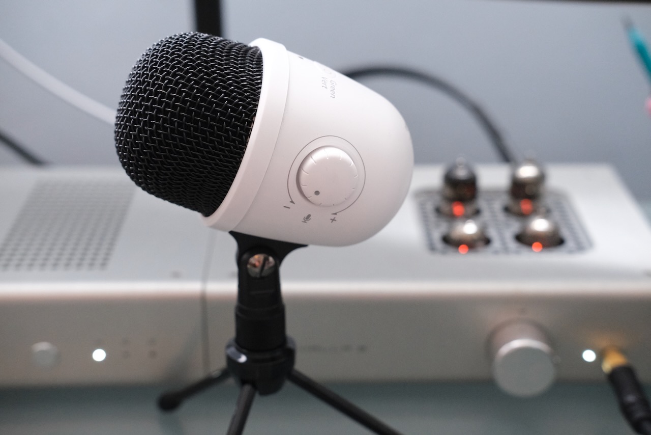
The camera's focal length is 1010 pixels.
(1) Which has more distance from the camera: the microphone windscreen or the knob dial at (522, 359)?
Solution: the knob dial
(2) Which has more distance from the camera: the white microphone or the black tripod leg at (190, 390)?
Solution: the black tripod leg
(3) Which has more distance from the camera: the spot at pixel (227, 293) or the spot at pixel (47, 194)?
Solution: the spot at pixel (47, 194)
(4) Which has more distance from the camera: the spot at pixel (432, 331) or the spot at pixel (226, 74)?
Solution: the spot at pixel (432, 331)
